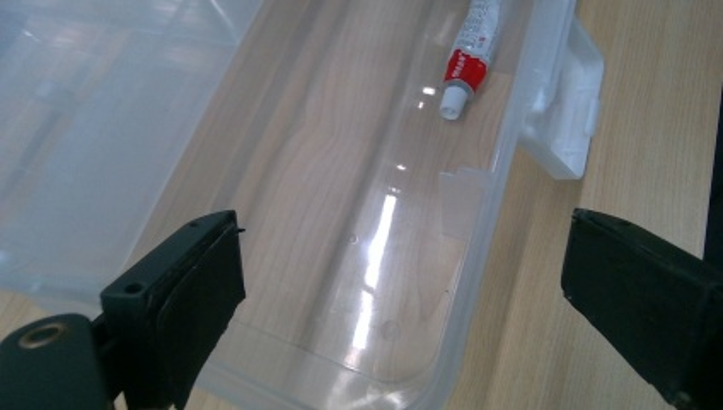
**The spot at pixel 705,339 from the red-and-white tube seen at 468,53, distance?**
Just about 21.8 cm.

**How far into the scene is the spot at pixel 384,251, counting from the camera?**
Its depth is about 22.9 cm.

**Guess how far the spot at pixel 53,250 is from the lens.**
That's 28.2 cm.

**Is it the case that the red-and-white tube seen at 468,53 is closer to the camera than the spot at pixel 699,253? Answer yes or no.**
No

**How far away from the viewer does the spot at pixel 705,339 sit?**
6.1 cm, roughly.

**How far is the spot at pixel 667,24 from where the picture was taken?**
Roughly 23.7 cm.

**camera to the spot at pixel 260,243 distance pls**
Close to 24.8 cm.

